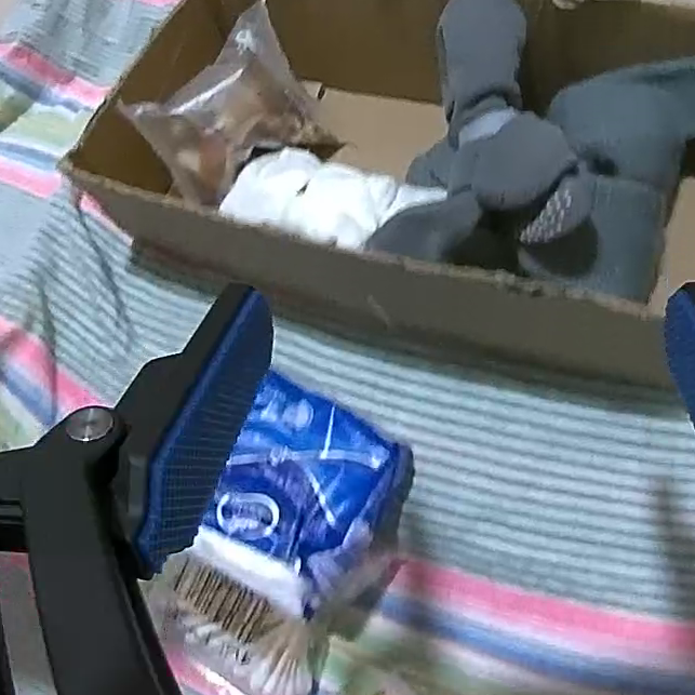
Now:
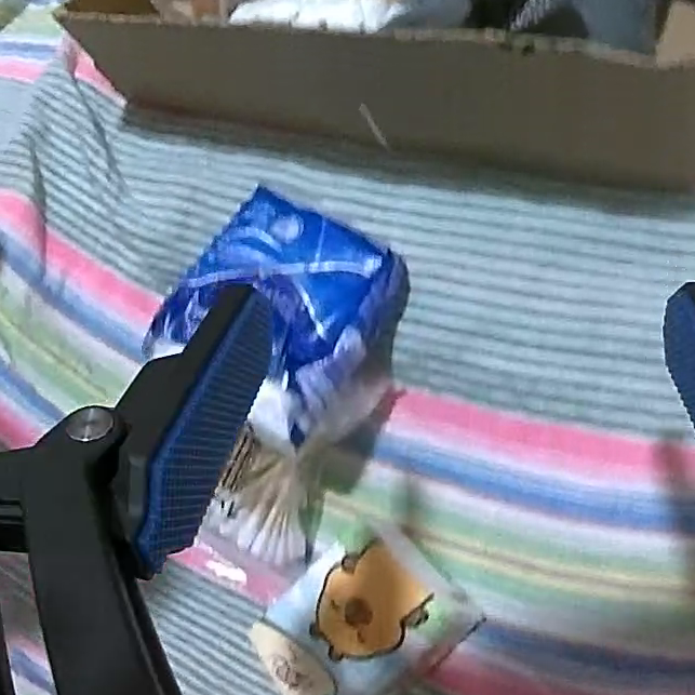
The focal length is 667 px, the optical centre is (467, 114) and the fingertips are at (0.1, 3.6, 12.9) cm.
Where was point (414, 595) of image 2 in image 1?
out of view
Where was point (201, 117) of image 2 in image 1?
[209, 269]
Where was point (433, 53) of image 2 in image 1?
[443, 282]
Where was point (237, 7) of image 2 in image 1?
[244, 166]
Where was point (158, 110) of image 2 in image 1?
[165, 255]
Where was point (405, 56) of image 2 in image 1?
[414, 279]
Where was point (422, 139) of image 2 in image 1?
[428, 328]
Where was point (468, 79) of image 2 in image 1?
[476, 300]
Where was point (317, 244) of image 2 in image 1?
[326, 432]
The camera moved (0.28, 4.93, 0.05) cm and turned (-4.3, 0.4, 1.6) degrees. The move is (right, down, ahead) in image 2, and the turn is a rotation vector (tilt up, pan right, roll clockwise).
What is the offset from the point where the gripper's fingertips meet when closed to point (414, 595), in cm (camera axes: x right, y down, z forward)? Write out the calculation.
Match in image 1: out of view, so can't triangulate
Depth by eye ≈ 14.4 cm
Right of the camera ≈ -1.4 cm
Down from the camera ≈ 12.9 cm
Offset = (right, down, depth) − fingertips = (-1.4, 12.9, 14.4) − (0.1, 3.6, 12.9) = (-1.5, 9.3, 1.5) cm
Is that point where the fingertips would close? no
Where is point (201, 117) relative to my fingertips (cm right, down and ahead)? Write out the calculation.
Match in image 1: (209, 269)
Lens distortion: too large to triangulate
Depth by eye ≈ 27.3 cm
Right of the camera ≈ -11.5 cm
Down from the camera ≈ 0.1 cm
Offset = (right, down, depth) − fingertips = (-11.5, 0.1, 27.3) − (0.1, 3.6, 12.9) = (-11.6, -3.5, 14.4) cm
Is that point where the fingertips would close? no
